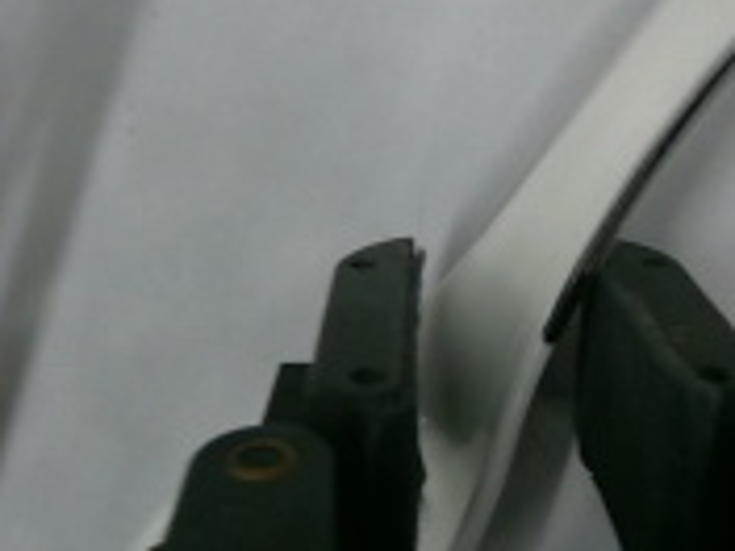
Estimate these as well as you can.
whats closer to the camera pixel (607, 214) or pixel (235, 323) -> Pixel (607, 214)
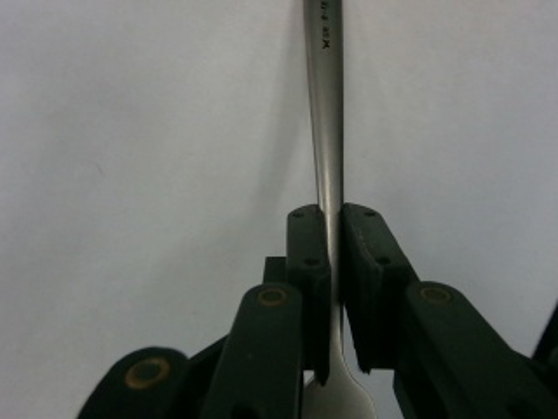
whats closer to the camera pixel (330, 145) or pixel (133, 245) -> Pixel (330, 145)
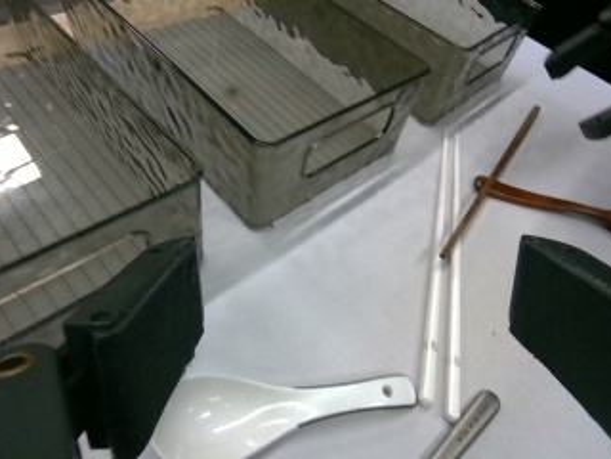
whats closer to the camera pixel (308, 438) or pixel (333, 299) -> Pixel (308, 438)
